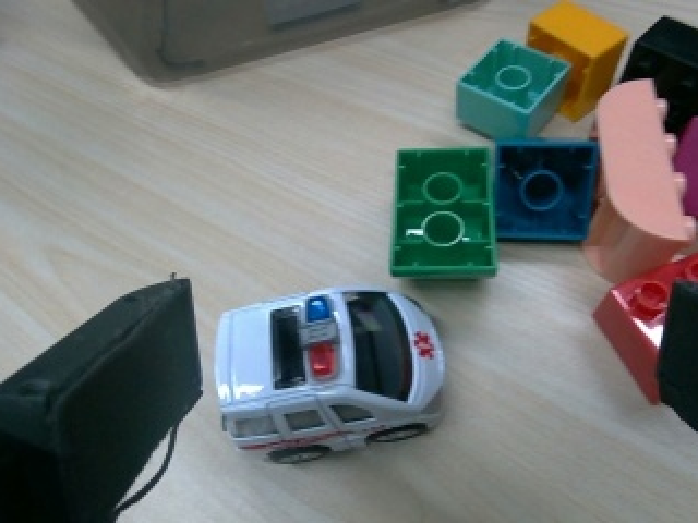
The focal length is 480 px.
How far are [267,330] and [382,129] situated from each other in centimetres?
11.2

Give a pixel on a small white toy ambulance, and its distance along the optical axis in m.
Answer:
(328, 371), 0.120 m

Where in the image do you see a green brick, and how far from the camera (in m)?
(443, 214), 0.150 m

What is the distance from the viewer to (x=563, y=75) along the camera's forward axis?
17.1 cm

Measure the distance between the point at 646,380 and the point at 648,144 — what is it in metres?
0.071

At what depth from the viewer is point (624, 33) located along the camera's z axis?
165 mm

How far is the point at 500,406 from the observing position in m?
0.140

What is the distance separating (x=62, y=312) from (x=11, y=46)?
0.196 meters

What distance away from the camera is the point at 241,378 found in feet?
0.409

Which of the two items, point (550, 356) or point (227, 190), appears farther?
point (227, 190)

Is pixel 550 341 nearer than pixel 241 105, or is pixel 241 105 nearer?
pixel 550 341

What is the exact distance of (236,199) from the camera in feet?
0.651

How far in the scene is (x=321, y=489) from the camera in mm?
138

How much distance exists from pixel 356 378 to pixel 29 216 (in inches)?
6.84

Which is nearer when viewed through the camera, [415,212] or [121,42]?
[415,212]

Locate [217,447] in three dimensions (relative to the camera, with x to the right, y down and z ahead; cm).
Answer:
(-4.0, 5.8, 14.9)

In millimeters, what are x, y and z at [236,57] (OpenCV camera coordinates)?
(-55, -101, 238)

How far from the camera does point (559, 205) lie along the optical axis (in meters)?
0.155

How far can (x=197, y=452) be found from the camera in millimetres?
150
